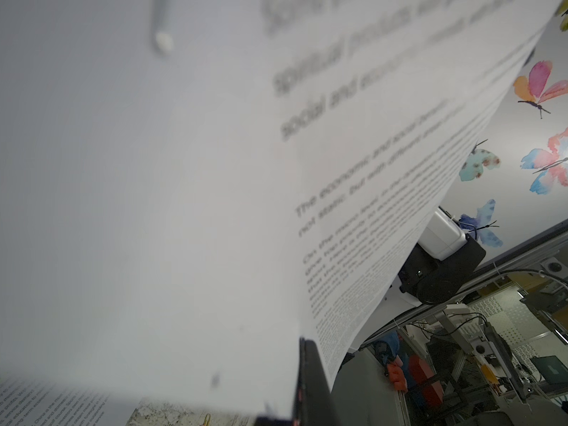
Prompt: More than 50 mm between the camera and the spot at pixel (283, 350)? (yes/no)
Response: yes

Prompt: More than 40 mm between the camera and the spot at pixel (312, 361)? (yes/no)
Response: yes

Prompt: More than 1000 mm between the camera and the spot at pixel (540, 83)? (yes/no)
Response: no

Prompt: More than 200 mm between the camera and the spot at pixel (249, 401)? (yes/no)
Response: no

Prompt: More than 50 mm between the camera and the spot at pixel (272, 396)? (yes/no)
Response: yes

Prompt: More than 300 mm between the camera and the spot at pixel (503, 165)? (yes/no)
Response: yes

